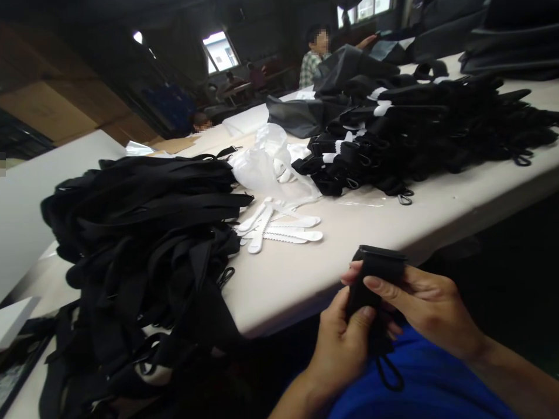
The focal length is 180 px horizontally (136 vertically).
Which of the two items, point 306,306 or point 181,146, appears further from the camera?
point 181,146

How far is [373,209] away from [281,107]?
2.636 ft

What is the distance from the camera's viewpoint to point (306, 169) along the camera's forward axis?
47.6cm

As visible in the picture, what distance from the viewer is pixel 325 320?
226 millimetres

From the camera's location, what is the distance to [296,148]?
0.659 meters

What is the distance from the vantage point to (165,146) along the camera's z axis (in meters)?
1.426

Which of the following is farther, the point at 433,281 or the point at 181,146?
the point at 181,146

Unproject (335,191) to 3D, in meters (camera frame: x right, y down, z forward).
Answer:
(0.142, -0.060, 0.458)

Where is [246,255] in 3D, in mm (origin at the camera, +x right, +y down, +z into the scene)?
(-73, 136, 410)

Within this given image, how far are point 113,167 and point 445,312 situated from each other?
25.47 inches

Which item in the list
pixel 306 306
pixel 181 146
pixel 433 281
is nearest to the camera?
pixel 433 281

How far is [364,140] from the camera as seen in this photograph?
0.404 meters

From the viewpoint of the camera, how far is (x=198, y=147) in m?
1.212

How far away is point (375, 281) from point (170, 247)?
0.373 m

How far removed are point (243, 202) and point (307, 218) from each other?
8.02 inches

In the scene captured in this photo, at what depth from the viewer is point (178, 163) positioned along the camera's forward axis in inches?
19.51

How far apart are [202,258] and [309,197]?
30.6cm

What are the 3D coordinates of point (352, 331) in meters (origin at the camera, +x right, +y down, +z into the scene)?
(0.085, 0.186, 0.212)

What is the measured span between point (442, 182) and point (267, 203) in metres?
0.419

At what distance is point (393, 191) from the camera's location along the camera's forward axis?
0.411m

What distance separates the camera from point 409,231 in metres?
0.341

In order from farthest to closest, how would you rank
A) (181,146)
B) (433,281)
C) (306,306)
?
(181,146) → (306,306) → (433,281)
